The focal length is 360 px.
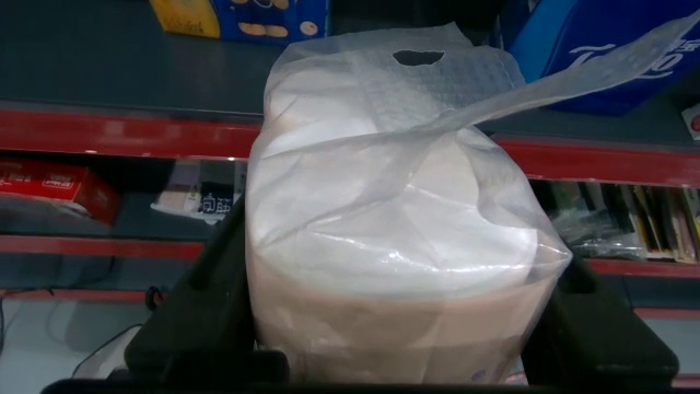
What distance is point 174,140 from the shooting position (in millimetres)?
329

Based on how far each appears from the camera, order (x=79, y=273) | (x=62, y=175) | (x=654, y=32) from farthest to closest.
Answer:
(x=79, y=273) > (x=62, y=175) > (x=654, y=32)

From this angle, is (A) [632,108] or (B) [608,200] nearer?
(A) [632,108]

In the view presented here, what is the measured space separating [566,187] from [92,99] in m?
0.831

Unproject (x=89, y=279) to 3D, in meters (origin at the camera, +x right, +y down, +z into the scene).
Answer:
(-0.738, 0.231, 1.010)

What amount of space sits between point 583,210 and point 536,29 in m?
0.621

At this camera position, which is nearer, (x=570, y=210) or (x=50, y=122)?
(x=50, y=122)

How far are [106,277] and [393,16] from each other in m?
1.055

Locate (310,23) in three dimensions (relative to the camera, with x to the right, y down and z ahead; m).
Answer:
(-0.036, -0.162, 0.330)

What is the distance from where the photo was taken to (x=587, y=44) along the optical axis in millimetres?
274

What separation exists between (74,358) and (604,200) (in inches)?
56.36

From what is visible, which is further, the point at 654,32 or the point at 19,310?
the point at 19,310

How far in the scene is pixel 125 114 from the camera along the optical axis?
0.315 m

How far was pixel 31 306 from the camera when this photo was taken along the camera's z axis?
41.23 inches

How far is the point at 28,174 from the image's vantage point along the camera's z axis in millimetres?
595

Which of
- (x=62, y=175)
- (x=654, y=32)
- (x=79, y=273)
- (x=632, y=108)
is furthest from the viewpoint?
(x=79, y=273)

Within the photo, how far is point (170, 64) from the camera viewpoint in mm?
341

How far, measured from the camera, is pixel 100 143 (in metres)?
0.329

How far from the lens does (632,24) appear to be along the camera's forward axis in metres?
0.257

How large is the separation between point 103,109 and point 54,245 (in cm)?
55.1

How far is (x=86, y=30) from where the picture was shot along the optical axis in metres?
0.350

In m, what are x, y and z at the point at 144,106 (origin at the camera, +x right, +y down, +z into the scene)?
(-0.183, -0.082, 0.320)

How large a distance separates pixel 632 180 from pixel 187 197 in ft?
2.270
